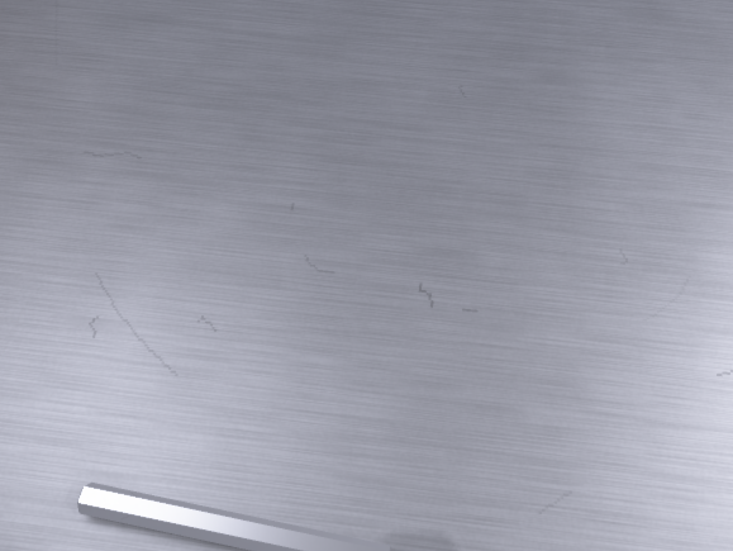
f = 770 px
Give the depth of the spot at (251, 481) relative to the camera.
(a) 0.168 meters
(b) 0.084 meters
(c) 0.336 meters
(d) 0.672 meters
a
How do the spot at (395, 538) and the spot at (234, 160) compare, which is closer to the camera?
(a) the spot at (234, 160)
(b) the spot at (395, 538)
b
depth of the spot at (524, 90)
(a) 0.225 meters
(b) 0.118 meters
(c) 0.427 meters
a
